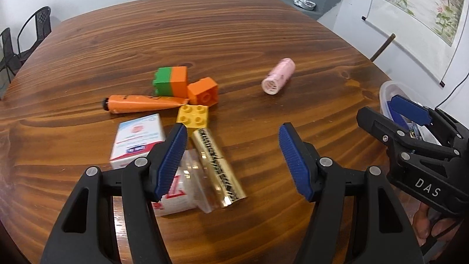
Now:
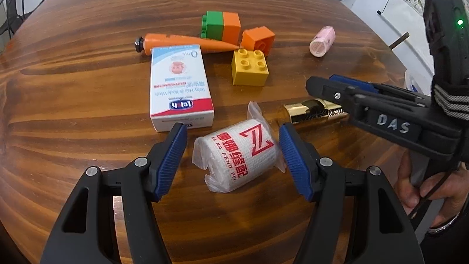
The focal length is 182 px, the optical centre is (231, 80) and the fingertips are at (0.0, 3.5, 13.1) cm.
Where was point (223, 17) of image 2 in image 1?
[171, 74]
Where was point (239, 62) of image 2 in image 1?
[180, 119]
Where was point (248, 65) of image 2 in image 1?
[187, 120]
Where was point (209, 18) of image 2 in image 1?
[159, 76]
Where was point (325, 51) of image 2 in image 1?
[279, 88]
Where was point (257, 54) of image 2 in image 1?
[199, 108]
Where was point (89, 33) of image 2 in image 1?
[70, 90]
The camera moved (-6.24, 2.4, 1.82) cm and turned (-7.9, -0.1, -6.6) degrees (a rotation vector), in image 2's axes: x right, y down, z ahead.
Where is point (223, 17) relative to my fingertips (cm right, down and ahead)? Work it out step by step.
Same point in image 1: (171, 74)
Lens distortion: small
With the camera's turn undone = (171, 74) rotated by (7.9, 0.1, 6.6) degrees = (173, 42)
Parallax in x = 173 − 223 = -50 px
Pixels from centre = 173 − 231 = -58 px
Depth = (focal length × move right − pixels from centre × move ahead) / parallax = (182 × (-6.24) − (-58) × 1.82) / (-50) = (-1135.68 − (-105.56)) / (-50) = -1030.12 / (-50) = 20.6 cm
Right of the camera ≈ -0.9 cm
Down from the camera ≈ -7.4 cm
Offset = (right, down, depth) − fingertips = (-0.9, -7.4, 20.6) − (0.0, 3.5, 13.1) = (-0.9, -10.9, 7.5) cm
Between the fingers? no
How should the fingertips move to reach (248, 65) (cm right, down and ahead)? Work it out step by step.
Same point in image 1: (187, 120)
Lens distortion: small
With the camera's turn undone = (187, 120) rotated by (7.9, 0.1, 6.6) degrees = (185, 89)
Parallax in x = 185 − 248 = -63 px
Pixels from centre = 185 − 231 = -46 px
Depth = (focal length × move right − pixels from centre × move ahead) / parallax = (182 × (-6.24) − (-46) × 1.82) / (-63) = (-1135.68 − (-83.72)) / (-63) = -1051.96 / (-63) = 16.7 cm
Right of the camera = (x − centre x) × depth / focal length = (248 − 231) × 16.7 / 182 = 1.6 cm
Down from the camera = (y − centre y) × depth / focal length = (65 − 80) × 16.7 / 182 = -1.4 cm
Offset = (right, down, depth) − fingertips = (1.6, -1.4, 16.7) − (0.0, 3.5, 13.1) = (1.6, -4.9, 3.6) cm
Between the fingers? no
